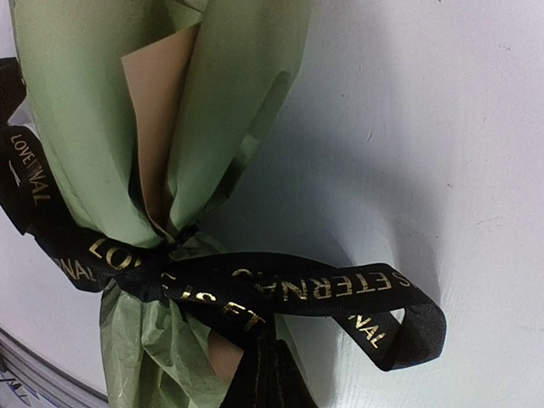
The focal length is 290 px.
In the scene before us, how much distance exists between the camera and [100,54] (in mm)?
66

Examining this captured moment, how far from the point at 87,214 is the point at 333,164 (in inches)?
4.08

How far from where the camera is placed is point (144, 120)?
0.246 ft

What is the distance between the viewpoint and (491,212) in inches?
4.47

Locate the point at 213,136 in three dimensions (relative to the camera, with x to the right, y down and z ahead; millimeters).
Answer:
(-16, -21, 87)

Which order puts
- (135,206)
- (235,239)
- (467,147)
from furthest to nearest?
(235,239)
(467,147)
(135,206)

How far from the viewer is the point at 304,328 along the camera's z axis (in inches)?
5.86

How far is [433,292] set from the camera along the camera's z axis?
0.420 feet

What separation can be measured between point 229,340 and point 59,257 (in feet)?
0.253

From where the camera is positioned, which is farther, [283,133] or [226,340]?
[283,133]

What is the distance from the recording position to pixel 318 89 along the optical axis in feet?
0.409

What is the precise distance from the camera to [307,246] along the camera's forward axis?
140 millimetres

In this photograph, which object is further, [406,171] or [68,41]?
[406,171]

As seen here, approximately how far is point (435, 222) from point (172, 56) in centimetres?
12.7

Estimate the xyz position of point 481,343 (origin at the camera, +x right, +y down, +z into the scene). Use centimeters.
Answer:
(12.6, 8.1, 12.5)

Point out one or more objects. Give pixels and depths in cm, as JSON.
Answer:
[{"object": "black ribbon", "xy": [323, 285], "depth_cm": 10.2}]

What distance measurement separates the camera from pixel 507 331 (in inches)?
4.70

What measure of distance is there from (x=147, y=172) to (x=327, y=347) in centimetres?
13.1
